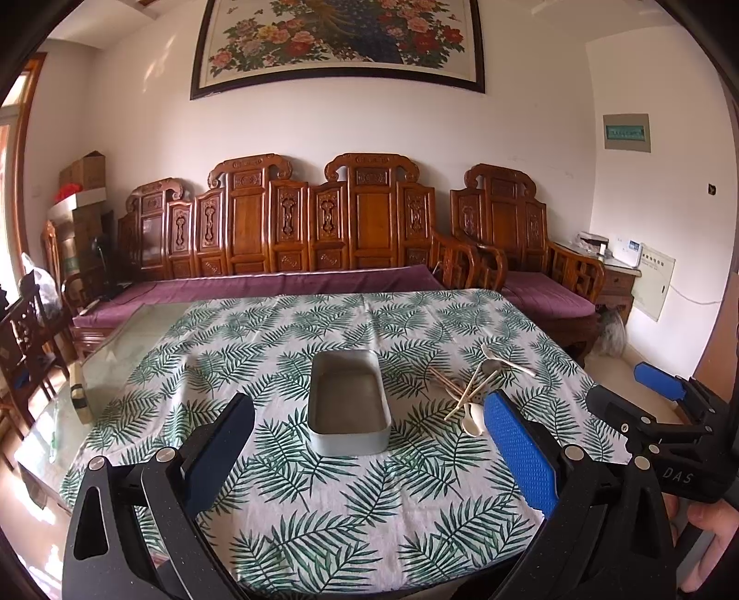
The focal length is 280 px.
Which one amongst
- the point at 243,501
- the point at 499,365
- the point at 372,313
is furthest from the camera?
the point at 372,313

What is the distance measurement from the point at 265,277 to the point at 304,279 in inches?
8.57

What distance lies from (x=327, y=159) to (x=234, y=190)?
558 millimetres

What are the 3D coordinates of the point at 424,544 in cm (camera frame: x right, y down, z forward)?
(6.7, 27.9, 25.6)

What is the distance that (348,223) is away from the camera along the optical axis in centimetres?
148.4

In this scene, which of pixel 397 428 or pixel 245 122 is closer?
pixel 397 428

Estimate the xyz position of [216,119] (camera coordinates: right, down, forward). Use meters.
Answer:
(-0.911, -1.165, 1.215)

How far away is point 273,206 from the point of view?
142.9 centimetres

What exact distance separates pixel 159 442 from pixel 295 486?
0.858 ft

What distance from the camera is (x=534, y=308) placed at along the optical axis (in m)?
1.087

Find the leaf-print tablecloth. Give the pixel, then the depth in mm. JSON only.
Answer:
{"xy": [324, 508], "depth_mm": 304}

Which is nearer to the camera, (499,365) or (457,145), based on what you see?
(499,365)

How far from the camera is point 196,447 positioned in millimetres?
74

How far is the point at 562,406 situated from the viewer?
451 millimetres

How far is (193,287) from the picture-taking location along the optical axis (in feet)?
4.266

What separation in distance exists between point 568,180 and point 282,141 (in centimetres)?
192.5

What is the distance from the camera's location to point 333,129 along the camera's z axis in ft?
4.399

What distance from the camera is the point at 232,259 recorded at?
1472 mm

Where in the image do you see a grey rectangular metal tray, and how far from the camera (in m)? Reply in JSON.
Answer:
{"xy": [348, 402], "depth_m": 0.490}
